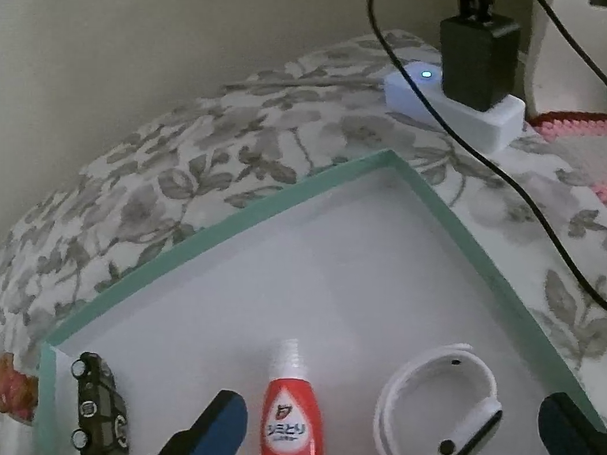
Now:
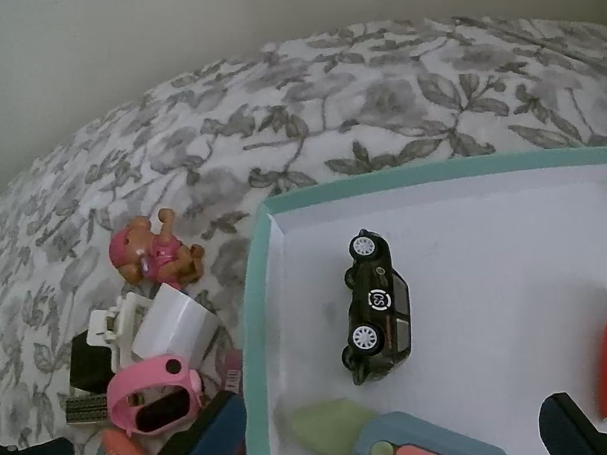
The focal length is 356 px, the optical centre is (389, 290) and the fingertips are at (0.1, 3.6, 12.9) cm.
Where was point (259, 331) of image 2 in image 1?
[51, 441]
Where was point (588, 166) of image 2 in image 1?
[283, 212]
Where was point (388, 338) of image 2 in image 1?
[94, 438]
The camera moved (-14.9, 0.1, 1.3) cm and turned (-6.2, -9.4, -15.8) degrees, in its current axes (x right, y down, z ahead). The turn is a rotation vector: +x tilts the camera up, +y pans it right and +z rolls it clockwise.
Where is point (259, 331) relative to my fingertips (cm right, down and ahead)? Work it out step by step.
Same point in image 1: (51, 441)
Lens distortion: too large to triangulate
Depth ≈ 16.5 cm
Right of the camera ≈ -6.4 cm
Down from the camera ≈ 2.0 cm
Offset = (right, down, depth) - fingertips = (-6.4, 2.0, 16.5) - (0.1, 3.6, 12.9) = (-6.5, -1.6, 3.6) cm
Between the fingers? no
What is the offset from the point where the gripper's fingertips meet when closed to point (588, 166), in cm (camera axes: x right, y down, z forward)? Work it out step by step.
Same point in image 1: (283, 212)
Lens distortion: too large to triangulate
Depth ≈ 19.3 cm
Right of the camera ≈ 12.9 cm
Down from the camera ≈ -8.0 cm
Offset = (right, down, depth) - fingertips = (12.9, -8.0, 19.3) - (0.1, 3.6, 12.9) = (12.8, -11.6, 6.4) cm
Between the fingers? no
